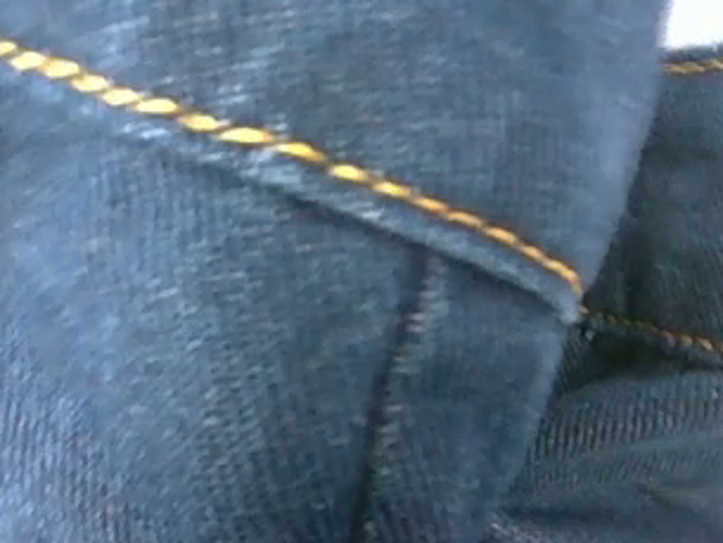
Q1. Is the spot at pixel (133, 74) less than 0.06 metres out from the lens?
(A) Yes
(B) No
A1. (B) No

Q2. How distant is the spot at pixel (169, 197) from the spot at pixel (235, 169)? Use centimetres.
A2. 0.6 centimetres

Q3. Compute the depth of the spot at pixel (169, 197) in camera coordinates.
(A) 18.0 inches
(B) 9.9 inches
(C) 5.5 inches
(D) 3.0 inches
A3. (D) 3.0 inches

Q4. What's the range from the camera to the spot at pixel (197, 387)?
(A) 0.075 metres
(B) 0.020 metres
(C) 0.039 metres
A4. (A) 0.075 metres

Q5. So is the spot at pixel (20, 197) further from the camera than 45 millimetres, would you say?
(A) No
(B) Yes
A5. (B) Yes

